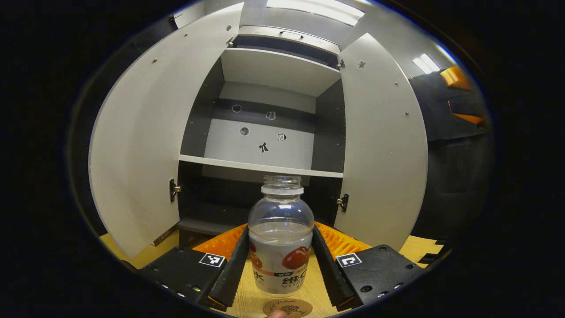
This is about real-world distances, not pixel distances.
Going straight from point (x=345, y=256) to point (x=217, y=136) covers 59.8 centimetres.
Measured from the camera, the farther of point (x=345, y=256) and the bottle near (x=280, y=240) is the bottle near (x=280, y=240).
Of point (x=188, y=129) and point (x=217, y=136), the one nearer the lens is point (x=188, y=129).
